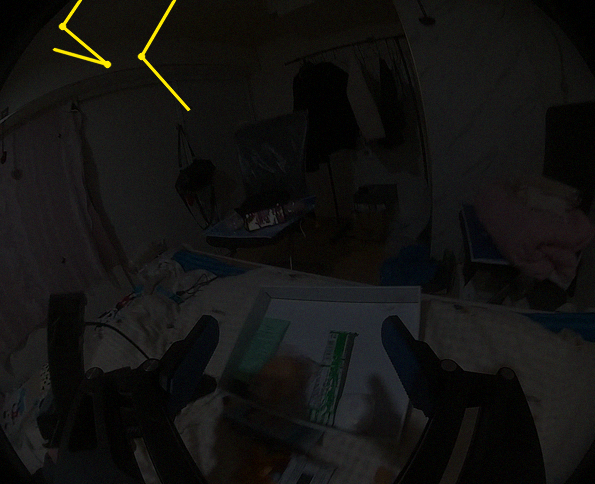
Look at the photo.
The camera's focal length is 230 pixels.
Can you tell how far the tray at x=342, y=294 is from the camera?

32.7 centimeters.

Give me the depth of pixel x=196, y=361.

8.2 centimeters.

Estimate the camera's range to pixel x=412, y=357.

7.5 centimeters.

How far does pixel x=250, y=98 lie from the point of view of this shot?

176.4 centimeters.

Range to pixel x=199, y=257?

95.3 centimeters.

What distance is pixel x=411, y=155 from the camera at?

134.3 centimeters.

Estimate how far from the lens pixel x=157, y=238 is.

134.1 centimeters.

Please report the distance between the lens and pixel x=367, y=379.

24.2 centimeters.

